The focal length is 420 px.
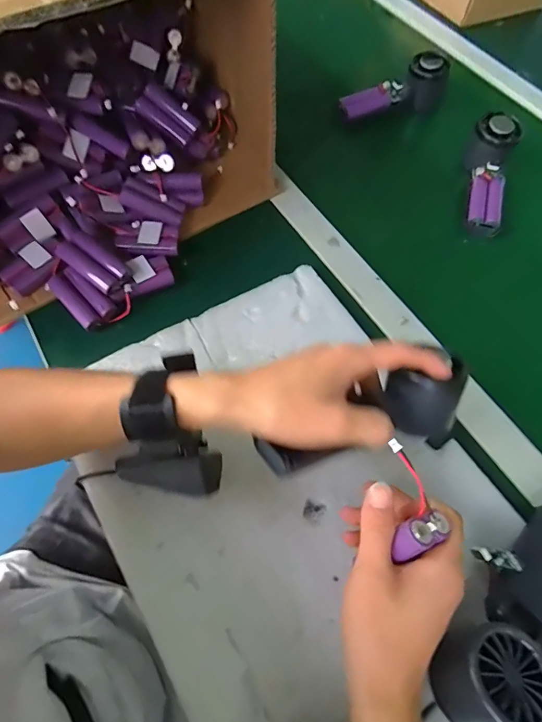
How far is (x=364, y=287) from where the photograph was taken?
1.465 feet

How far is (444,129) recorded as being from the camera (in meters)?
0.62

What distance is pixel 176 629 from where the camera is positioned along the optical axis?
0.29 metres

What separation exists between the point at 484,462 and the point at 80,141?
51.0cm

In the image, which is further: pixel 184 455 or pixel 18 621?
pixel 18 621

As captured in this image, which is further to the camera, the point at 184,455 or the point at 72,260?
the point at 72,260

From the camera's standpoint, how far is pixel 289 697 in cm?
27.4

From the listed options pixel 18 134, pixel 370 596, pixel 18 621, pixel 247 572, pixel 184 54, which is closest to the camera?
pixel 370 596

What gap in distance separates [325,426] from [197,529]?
0.15m

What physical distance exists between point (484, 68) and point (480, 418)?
621mm

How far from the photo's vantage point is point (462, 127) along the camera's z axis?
60.9cm

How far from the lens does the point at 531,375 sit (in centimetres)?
60.7

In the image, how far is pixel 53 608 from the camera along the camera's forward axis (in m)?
0.37

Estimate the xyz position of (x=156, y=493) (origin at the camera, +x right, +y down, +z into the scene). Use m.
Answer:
(-0.092, 0.105, 0.331)

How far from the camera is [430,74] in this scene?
22.25 inches

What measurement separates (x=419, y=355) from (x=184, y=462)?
17.4 cm

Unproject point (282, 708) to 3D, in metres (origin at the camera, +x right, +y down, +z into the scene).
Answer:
(0.008, 0.227, 0.271)

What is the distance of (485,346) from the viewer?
63.2 centimetres

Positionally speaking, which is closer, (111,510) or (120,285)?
(111,510)

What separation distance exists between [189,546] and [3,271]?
0.32 metres

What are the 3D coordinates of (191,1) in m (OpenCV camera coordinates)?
(-0.085, -0.383, 0.442)

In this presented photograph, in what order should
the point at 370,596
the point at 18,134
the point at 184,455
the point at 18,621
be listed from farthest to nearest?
the point at 18,134
the point at 18,621
the point at 184,455
the point at 370,596

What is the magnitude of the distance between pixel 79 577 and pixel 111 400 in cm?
27.8
